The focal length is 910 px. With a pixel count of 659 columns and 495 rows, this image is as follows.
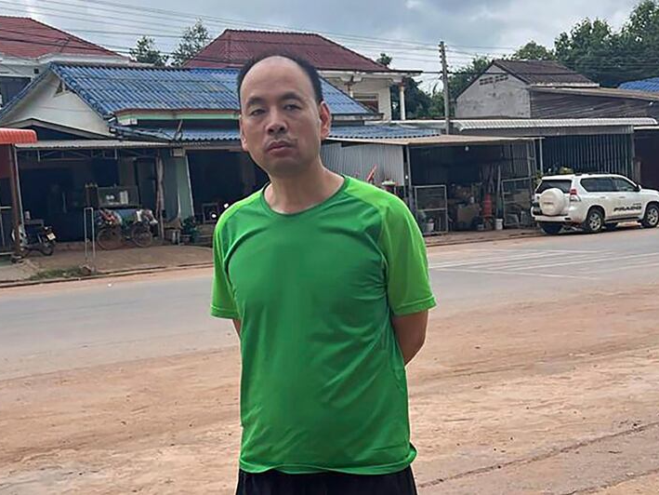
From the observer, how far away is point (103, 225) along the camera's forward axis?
2280 cm

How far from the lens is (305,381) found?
2.40 meters

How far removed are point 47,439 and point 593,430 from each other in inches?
141

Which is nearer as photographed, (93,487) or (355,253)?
(355,253)

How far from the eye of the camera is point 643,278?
554 inches

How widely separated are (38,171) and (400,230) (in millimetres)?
24635

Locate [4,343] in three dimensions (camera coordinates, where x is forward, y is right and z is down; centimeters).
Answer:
(1034, -370, 110)

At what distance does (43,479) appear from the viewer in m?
5.24

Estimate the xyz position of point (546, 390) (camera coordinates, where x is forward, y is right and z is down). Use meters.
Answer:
(6.92, 1.64, 1.08)

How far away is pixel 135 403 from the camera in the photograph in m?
7.02

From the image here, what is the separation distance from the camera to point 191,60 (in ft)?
148

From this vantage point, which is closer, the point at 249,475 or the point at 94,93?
the point at 249,475

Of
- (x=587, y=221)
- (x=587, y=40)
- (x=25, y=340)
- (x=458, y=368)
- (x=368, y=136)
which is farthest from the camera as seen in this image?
(x=587, y=40)

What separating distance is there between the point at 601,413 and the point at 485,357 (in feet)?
7.37

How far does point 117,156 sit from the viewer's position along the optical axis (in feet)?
82.2

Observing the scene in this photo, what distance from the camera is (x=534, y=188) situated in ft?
93.0

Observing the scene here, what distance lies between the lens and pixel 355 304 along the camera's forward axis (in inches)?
94.5

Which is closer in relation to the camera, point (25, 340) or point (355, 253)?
point (355, 253)

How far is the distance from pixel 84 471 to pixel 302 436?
335cm

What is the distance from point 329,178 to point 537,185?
84.1 ft

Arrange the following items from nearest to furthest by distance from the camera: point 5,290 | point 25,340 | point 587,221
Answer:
1. point 25,340
2. point 5,290
3. point 587,221

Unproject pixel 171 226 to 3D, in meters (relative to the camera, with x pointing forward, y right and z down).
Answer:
(24.53, -4.26, -0.56)

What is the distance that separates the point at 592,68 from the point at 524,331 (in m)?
53.6
